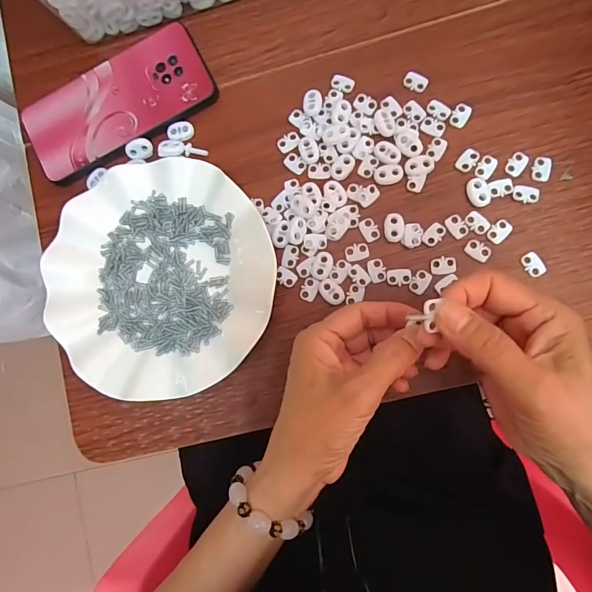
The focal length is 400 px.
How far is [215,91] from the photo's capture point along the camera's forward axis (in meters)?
0.342

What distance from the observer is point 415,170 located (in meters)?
0.317

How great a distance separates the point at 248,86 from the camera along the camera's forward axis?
0.345 metres

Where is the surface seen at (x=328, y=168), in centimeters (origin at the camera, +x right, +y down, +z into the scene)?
(2.6, -10.5, 32.7)

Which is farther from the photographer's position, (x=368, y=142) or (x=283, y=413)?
(x=368, y=142)

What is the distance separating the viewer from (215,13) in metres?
0.353

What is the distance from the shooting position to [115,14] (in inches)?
13.21

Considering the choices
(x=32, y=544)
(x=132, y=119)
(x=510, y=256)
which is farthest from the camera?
(x=32, y=544)

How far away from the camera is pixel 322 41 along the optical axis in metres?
0.341

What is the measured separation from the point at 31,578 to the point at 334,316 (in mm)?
1739

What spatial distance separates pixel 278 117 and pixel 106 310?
0.710 feet

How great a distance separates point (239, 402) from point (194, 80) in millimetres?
271

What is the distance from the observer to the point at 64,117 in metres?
0.345

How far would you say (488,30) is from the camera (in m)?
0.322

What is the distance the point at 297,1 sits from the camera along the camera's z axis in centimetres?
34.7

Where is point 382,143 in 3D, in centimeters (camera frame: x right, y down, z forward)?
(7.0, -12.2, 32.1)

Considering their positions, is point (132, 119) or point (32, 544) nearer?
point (132, 119)

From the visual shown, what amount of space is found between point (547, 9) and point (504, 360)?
302 mm

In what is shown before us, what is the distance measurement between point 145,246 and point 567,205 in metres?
0.340

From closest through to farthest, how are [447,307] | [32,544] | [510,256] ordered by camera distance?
1. [447,307]
2. [510,256]
3. [32,544]

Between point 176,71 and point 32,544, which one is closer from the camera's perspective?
point 176,71

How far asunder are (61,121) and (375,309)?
0.311 metres

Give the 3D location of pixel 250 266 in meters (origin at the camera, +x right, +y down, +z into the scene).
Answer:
(-0.036, -0.023, 0.317)
